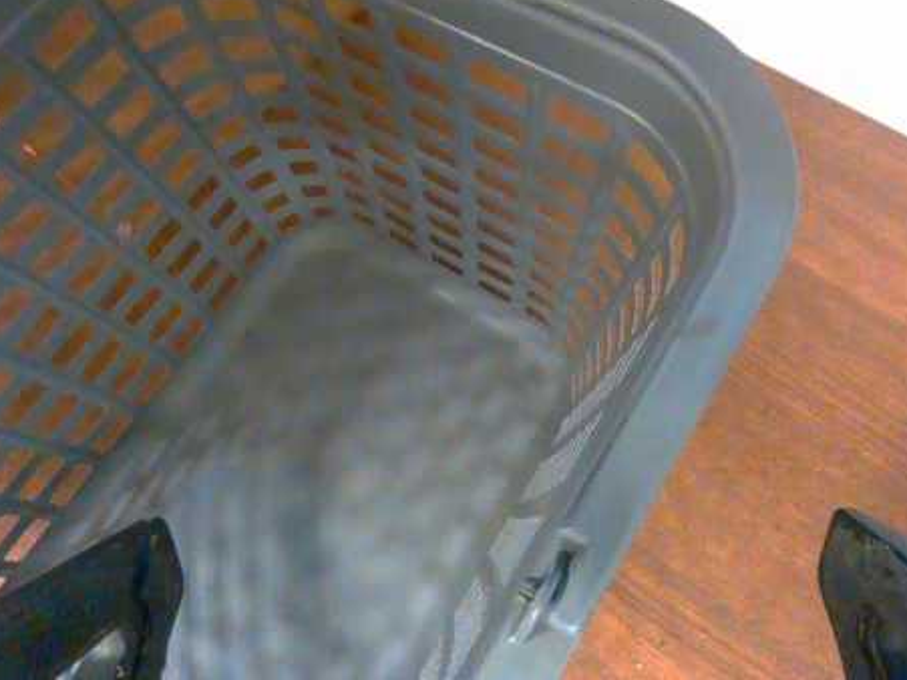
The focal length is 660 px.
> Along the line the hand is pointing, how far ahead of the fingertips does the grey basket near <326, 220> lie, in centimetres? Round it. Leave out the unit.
36
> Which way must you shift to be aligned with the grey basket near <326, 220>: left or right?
left
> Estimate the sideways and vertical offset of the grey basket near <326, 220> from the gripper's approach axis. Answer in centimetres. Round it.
12 left, 6 down
